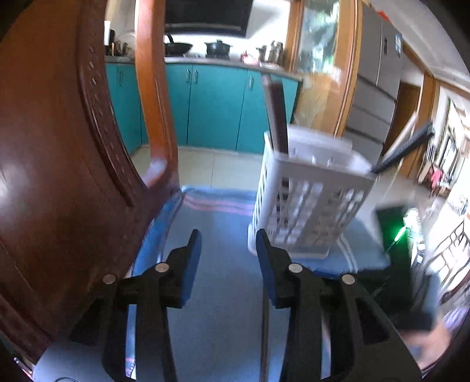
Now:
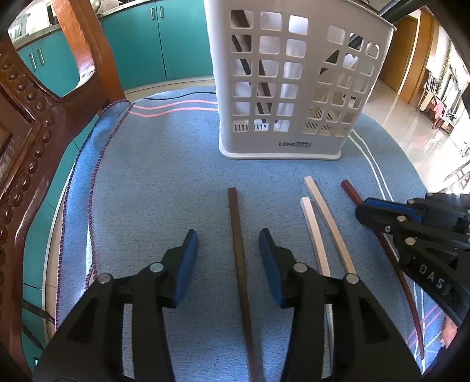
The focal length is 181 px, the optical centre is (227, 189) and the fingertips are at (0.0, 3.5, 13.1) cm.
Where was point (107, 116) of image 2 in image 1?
[168, 202]
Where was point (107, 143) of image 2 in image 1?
[169, 226]
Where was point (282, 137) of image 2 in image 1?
[290, 245]
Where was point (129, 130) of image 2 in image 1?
[182, 217]
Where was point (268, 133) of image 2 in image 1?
[283, 244]
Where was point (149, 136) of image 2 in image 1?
[196, 224]
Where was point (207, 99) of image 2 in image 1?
[240, 204]
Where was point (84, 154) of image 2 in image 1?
[150, 230]
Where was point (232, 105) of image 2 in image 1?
[266, 227]
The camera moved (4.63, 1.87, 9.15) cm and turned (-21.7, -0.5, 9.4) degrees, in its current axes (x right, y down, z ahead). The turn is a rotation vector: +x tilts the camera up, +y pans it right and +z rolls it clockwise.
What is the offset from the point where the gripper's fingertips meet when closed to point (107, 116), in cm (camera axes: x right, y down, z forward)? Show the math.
Match in image 1: (168, 202)
Lens distortion: too large to triangulate
Depth: about 16.0 cm
Right of the camera: about -13.6 cm
Down from the camera: about -8.3 cm
Offset = (right, down, depth) - fingertips = (-13.6, -8.3, 16.0) - (0.0, 3.5, 13.1) = (-13.6, -11.8, 2.9) cm
Would the fingertips close on that exact spot? no
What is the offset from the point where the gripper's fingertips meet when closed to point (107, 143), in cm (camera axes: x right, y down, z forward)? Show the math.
Match in image 1: (169, 226)
Lens distortion: too large to triangulate
Depth: about 15.2 cm
Right of the camera: about -12.4 cm
Down from the camera: about -4.8 cm
Offset = (right, down, depth) - fingertips = (-12.4, -4.8, 15.2) - (0.0, 3.5, 13.1) = (-12.4, -8.3, 2.1) cm
Would the fingertips close on that exact spot? no
